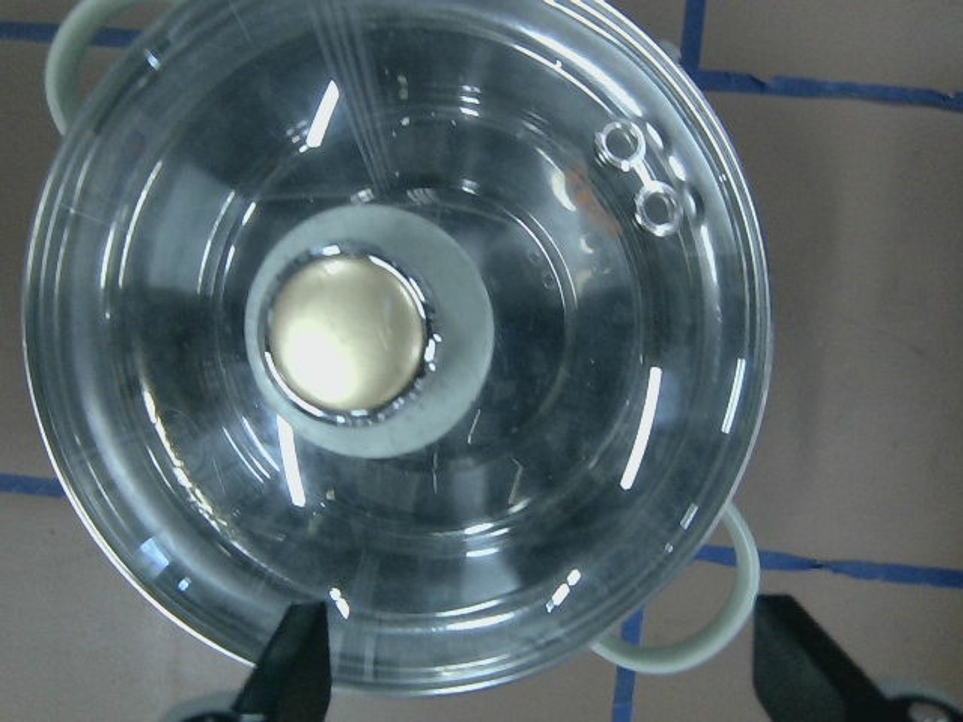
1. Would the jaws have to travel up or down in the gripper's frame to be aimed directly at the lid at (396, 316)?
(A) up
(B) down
(A) up
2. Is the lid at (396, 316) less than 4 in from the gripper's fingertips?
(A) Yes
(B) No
(A) Yes
